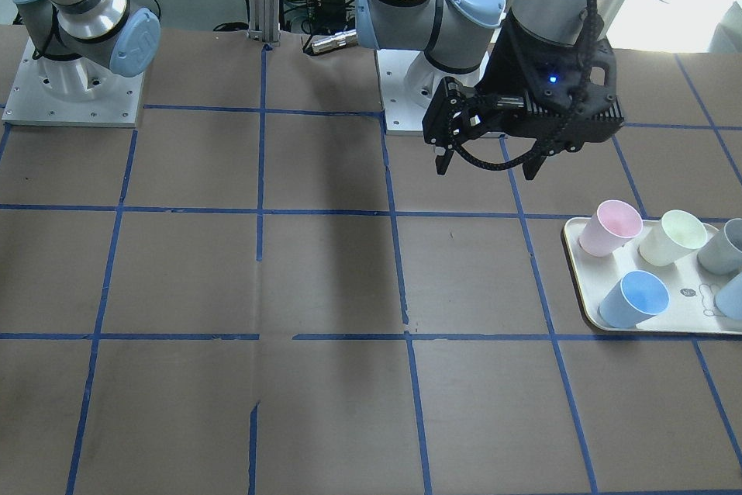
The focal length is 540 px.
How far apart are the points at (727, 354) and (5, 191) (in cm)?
125.2
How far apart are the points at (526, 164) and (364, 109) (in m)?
0.592
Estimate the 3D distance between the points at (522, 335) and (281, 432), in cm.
41.7
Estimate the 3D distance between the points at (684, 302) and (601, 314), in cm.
15.8
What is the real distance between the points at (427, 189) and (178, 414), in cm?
59.1
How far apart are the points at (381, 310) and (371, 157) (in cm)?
32.2
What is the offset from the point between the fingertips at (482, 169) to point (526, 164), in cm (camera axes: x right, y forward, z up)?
4.4, -0.3, 0.4
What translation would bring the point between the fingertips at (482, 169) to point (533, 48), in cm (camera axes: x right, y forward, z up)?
-1.5, -15.9, 6.4
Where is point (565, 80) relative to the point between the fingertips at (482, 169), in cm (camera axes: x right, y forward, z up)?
0.3, -17.1, 3.7
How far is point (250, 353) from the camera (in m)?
0.838
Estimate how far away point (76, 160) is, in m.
1.008
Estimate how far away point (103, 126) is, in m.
1.047
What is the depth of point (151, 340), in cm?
84.1
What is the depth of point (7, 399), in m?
0.788
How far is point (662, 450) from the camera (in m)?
0.795
